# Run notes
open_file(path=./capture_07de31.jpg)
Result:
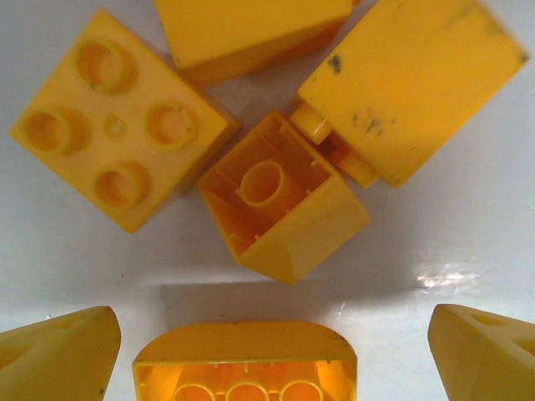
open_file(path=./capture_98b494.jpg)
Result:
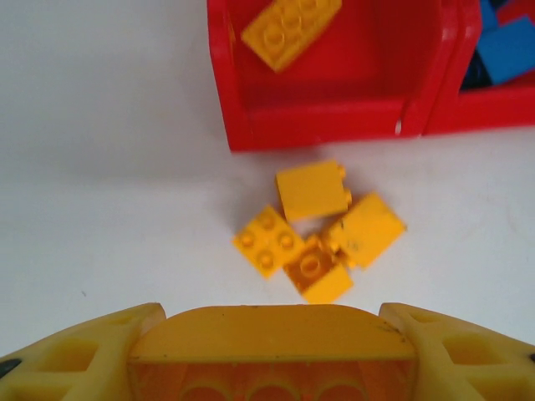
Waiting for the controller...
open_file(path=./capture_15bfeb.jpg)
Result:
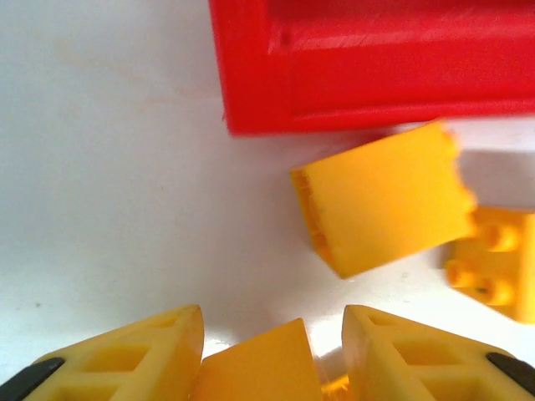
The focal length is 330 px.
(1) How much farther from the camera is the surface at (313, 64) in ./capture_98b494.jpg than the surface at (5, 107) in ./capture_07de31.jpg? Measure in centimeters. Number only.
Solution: 13.6
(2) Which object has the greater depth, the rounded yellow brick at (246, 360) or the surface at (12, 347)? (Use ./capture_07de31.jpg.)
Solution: rounded yellow brick at (246, 360)
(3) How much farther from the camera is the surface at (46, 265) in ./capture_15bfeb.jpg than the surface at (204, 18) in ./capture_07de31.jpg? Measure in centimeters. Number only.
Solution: 4.3
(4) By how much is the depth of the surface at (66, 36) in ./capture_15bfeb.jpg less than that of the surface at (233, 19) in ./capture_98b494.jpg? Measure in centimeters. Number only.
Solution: 12.8
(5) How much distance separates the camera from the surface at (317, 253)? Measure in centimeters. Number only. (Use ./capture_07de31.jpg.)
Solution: 9.4
